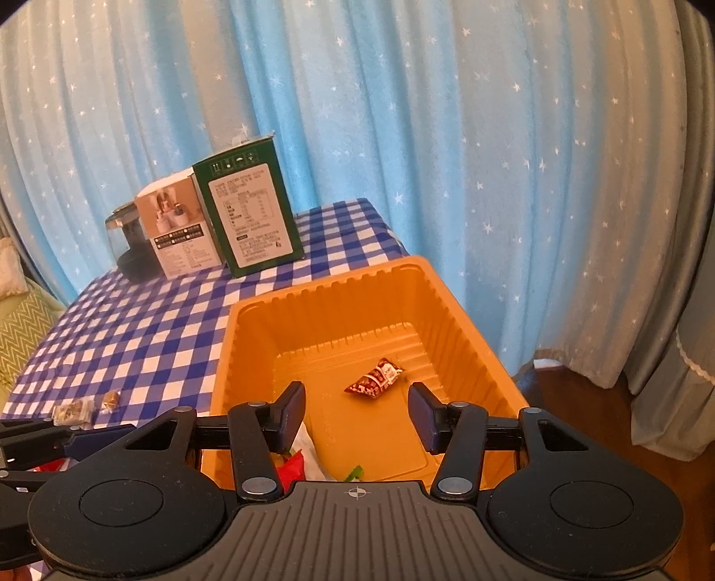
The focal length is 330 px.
Estimate how far from the lens the point at column 404, row 274 is. Use millimeters.
Answer:
345 mm
From this vantage point, how far off is the point at column 487, row 538, in millimeters?
Answer:
42 mm
How far away from the viewer does the point at column 529, row 401 sit, in millimeters?
Answer:
1056 mm
